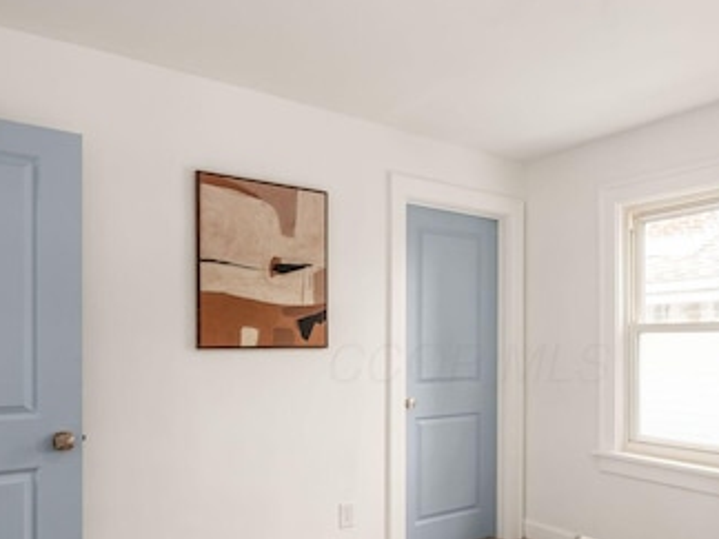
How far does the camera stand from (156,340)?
2.78 meters

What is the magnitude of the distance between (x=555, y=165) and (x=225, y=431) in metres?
2.39

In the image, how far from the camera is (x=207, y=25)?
8.37 ft

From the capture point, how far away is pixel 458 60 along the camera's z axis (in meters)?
2.67

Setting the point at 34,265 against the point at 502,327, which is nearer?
the point at 34,265

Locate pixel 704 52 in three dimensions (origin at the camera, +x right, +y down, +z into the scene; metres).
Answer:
(1.36, -0.85, 2.41)

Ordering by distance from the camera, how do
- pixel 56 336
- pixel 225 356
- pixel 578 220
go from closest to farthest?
pixel 56 336 < pixel 225 356 < pixel 578 220

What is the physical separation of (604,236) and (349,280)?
141 centimetres

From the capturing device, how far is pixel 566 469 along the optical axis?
3.43 metres

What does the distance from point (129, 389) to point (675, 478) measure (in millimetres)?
2539

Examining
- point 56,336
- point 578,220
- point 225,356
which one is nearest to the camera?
point 56,336

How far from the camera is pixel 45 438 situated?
2.41m

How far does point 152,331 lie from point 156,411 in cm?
33

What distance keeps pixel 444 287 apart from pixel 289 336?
108 cm

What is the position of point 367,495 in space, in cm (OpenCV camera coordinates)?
(5, 119, 319)

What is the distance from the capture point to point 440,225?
12.2ft

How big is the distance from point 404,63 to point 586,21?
0.76 m

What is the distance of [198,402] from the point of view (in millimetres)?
2837

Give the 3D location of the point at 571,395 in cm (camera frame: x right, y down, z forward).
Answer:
(124, 74, 346)

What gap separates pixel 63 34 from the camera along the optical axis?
8.89 ft

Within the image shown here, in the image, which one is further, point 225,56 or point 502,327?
point 502,327

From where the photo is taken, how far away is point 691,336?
2.95m
